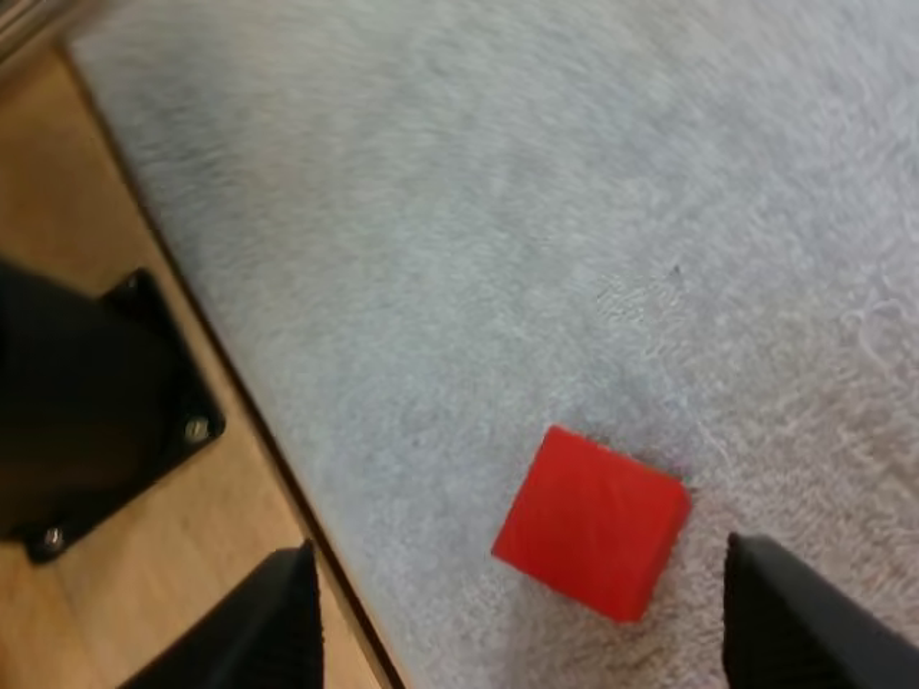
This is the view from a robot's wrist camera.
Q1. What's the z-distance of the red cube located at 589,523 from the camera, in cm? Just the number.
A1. 22.5

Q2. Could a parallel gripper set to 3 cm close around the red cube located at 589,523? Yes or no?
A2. no

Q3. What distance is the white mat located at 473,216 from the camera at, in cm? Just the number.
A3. 30.0

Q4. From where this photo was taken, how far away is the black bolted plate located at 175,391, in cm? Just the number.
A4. 31.5

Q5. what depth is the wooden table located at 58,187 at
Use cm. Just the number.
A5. 36.2

